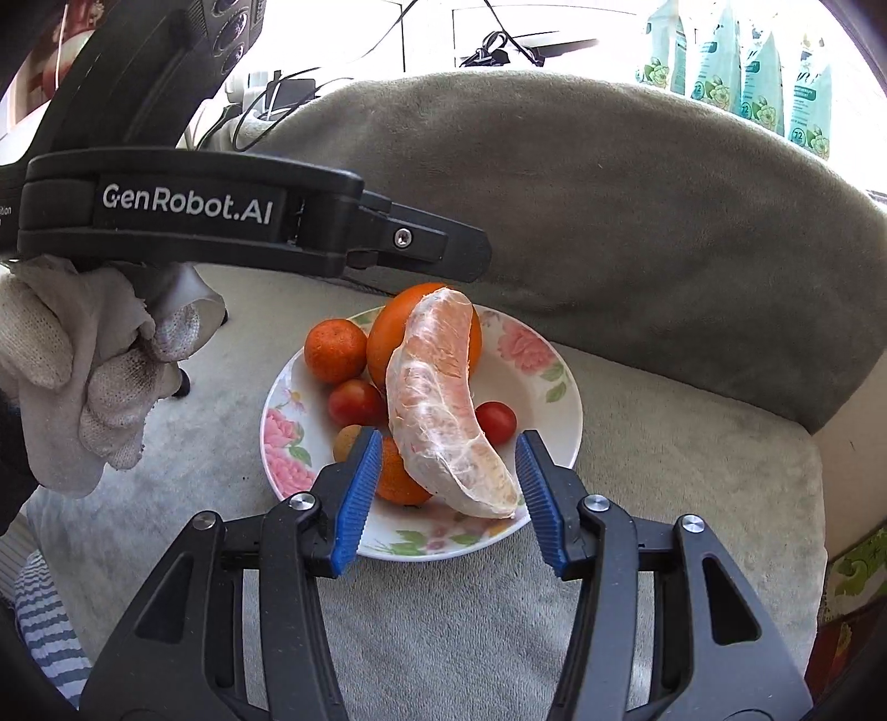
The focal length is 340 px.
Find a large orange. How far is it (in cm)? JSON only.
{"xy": [386, 334], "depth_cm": 18.6}
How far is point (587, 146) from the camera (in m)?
0.157
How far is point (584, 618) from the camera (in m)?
0.045
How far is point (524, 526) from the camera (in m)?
0.154
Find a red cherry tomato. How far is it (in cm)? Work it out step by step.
Position in the image: (497, 419)
Edges: (486, 402), (509, 439)
Size in the image = sqrt((509 - 486)^2 + (439 - 402)^2) = 44 px
Real size ≈ 2.4 cm
Depth = focal length * real size / size in the image = 340 * 2.4 / 44 = 18.5 cm
